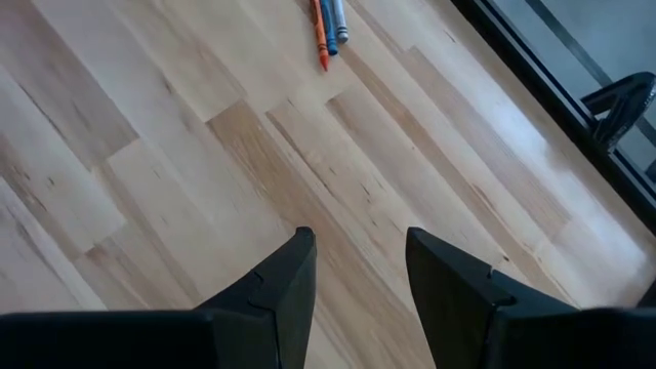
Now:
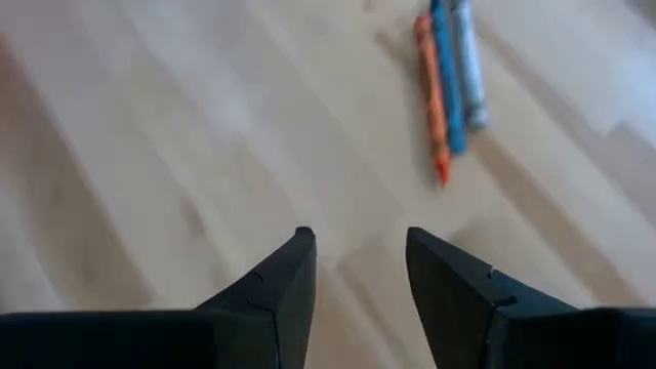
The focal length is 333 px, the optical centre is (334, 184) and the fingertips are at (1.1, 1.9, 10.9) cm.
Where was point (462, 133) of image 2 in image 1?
[335, 43]
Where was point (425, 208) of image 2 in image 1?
[315, 84]
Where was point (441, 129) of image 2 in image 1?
[323, 39]
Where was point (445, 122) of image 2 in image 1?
[325, 35]
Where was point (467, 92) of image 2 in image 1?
[337, 21]
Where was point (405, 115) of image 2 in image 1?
[302, 32]
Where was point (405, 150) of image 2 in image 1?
[303, 51]
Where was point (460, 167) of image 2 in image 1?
[334, 62]
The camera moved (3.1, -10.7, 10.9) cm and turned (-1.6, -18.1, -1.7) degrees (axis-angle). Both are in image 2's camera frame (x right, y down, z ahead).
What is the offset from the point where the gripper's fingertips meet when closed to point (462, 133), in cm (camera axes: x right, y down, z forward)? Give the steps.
Match in image 1: (335, 43)
Lens distortion: small
With the camera's turn undone = (335, 43) rotated by (1.6, 18.1, 1.7) degrees = (449, 25)
Shift in y = 25 − 133 = -108 px
Pixels from centre = 25 − 184 = -159 px
Depth = (focal length × move down − pixels from centre × move ahead) / shift = (333 × (-10.7) − (-159) × 10.9) / (-108) = (-3563.1 − (-1733.1)) / (-108) = -1830 / (-108) = 16.9 cm
Right of the camera = (x − centre x) × depth / focal length = (462 − 334) × 16.9 / 333 = 6.5 cm
Down from the camera = (y − centre y) × depth / focal length = (133 − 184) × 16.9 / 333 = -2.6 cm
From the fingertips = (right, down, depth) − fingertips = (6.5, -2.6, 16.9) − (1.1, 1.9, 10.9) = (5.4, -4.5, 6.0) cm
Would the fingertips close on that exact spot? no
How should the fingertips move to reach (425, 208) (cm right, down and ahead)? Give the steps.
Match in image 1: (315, 84)
Lens distortion: small
With the camera's turn undone = (315, 84) rotated by (1.6, 18.1, 1.7) degrees = (426, 71)
Shift in y = 71 − 208 = -137 px
Pixels from centre = 71 − 184 = -113 px
Depth = (focal length × move down − pixels from centre × move ahead) / shift = (333 × (-10.7) − (-113) × 10.9) / (-137) = (-3563.1 − (-1231.7)) / (-137) = -2331.4 / (-137) = 17.0 cm
Right of the camera = (x − centre x) × depth / focal length = (425 − 334) × 17.0 / 333 = 4.6 cm
Down from the camera = (y − centre y) × depth / focal length = (208 − 184) × 17.0 / 333 = 1.2 cm
From the fingertips = (right, down, depth) − fingertips = (4.6, 1.2, 17.0) − (1.1, 1.9, 10.9) = (3.5, -0.7, 6.1) cm
Would the fingertips close on that exact spot? no
